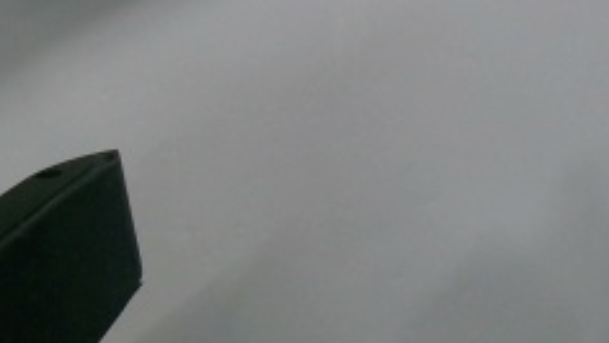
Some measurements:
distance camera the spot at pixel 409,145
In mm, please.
Roughly 132mm.

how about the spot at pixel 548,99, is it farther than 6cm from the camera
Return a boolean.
True

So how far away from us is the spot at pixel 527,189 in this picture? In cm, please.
Roughly 12cm.

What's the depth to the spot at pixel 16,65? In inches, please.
Roughly 6in.

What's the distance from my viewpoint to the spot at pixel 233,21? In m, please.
Roughly 0.16m.

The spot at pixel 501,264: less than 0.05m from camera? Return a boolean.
False

